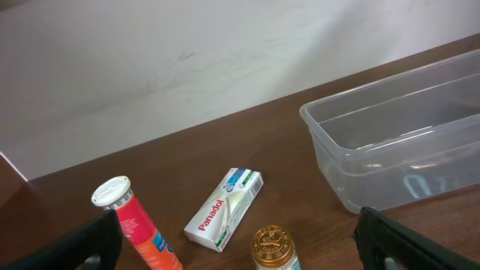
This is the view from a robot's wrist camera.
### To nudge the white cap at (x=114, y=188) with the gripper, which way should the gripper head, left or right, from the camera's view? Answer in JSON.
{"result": "left"}

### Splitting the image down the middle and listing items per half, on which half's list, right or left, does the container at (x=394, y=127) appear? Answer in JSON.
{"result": "right"}

